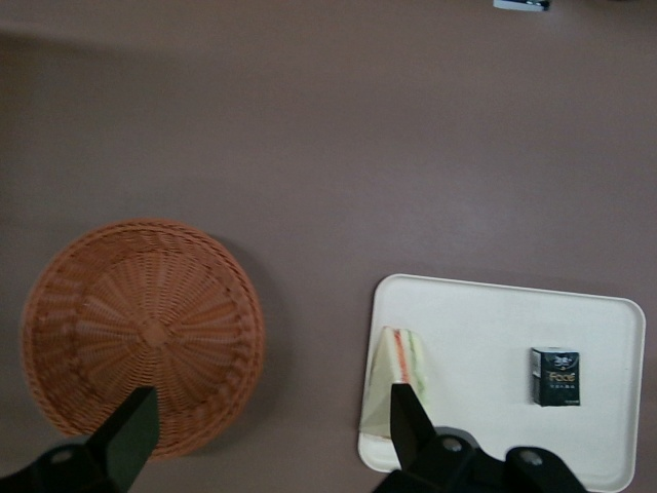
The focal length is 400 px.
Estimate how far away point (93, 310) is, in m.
0.522
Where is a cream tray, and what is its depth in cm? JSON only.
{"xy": [484, 329], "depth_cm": 54.2}
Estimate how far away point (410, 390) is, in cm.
14.4
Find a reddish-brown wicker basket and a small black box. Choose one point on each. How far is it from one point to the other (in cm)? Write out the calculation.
Reddish-brown wicker basket: pixel (144, 317), depth ≈ 52.1 cm
Small black box: pixel (555, 377), depth ≈ 51.9 cm
Offset across the image ≈ 54.6 cm
Depth offset = 52.1 − 51.9 = 0.2 cm
Straight-line distance = √(offset across the image² + depth offset²) = √(54.6² + 0.2²) = 54.6 cm
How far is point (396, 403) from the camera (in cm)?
14.7
